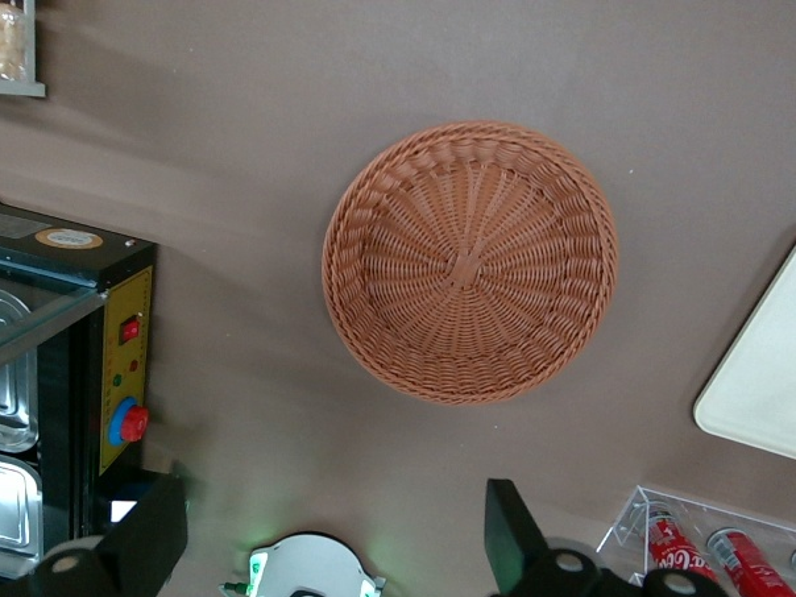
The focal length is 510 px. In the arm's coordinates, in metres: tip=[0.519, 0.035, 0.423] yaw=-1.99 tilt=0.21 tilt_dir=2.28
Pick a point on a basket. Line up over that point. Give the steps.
Basket: pixel (469, 261)
Where the gripper would land: (398, 239)
Offset right in the image ≈ 0.077 m
Offset up in the image ≈ -0.024 m
Image right, in the arm's axes = (cos(yaw), sin(yaw)) = (cos(-1.99), sin(-1.99)) = (-0.407, -0.913)
Image up, in the arm's axes = (-sin(yaw), cos(yaw)) = (0.913, -0.407)
Move = offset right · image right + offset up · image up = 0.077 · (-0.407, -0.913) + (-0.024) · (0.913, -0.407) = (-0.053, -0.061) m
New position = tip + move = (0.519, 0.035) + (-0.053, -0.061) = (0.466, -0.026) m
Length of the move = √((-0.053)² + (-0.061)²) = 0.081 m
Lined up before moving (within 0.02 m)? 0.081 ≥ 0.02, so no
